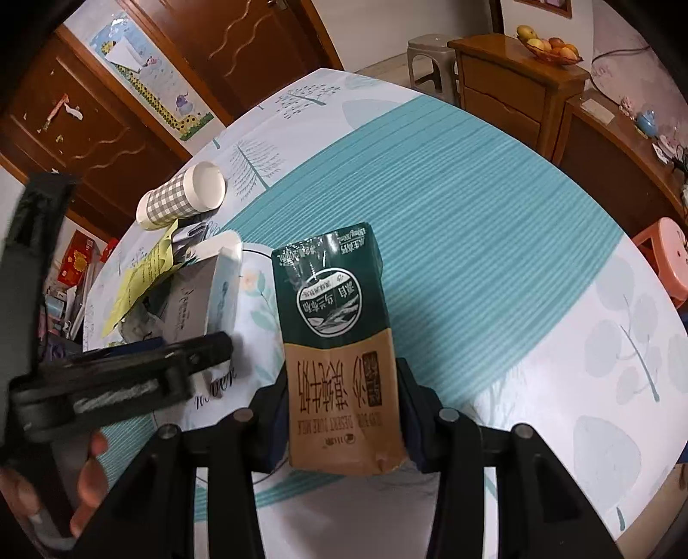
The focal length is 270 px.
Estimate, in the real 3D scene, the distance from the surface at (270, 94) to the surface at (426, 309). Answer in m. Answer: About 1.982 metres.
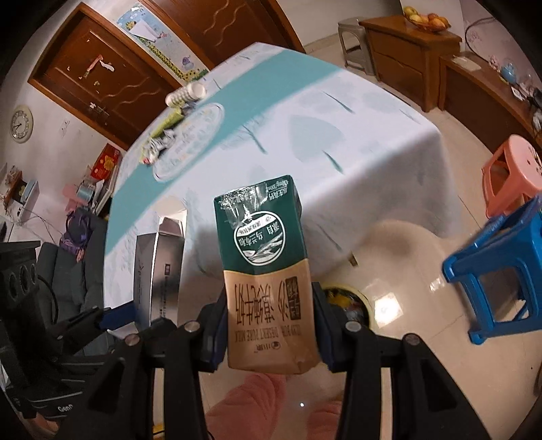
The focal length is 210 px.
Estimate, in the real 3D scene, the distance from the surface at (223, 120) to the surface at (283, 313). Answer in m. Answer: About 0.336 metres.
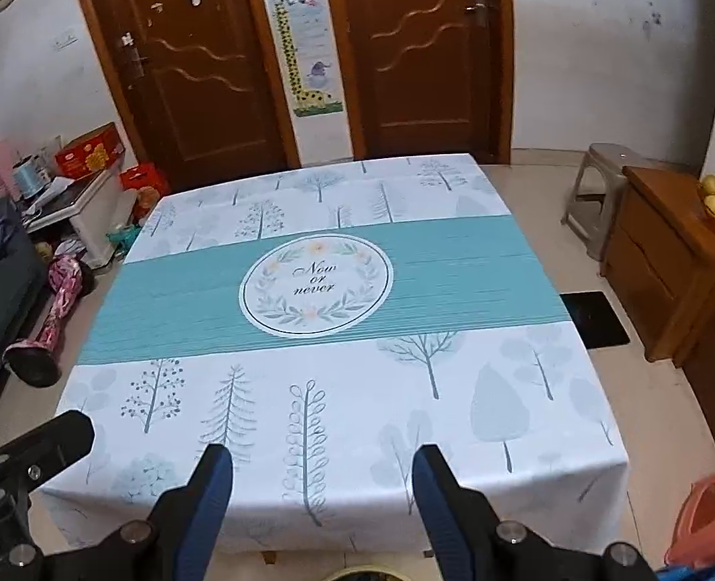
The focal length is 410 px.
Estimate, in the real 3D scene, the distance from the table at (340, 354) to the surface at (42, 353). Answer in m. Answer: About 1.418 metres.
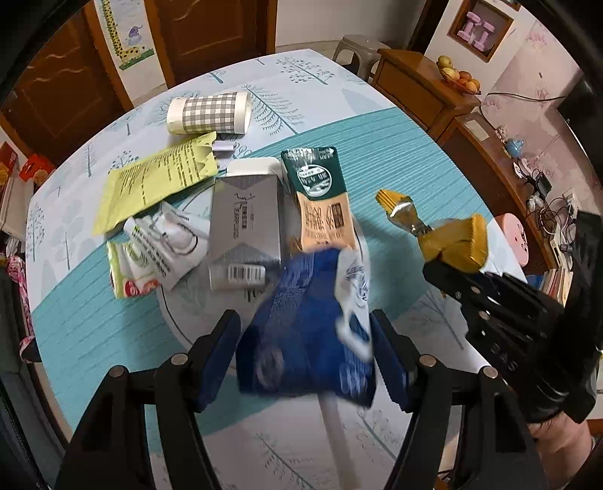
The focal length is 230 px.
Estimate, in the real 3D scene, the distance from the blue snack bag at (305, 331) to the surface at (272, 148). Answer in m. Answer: About 0.216 metres.
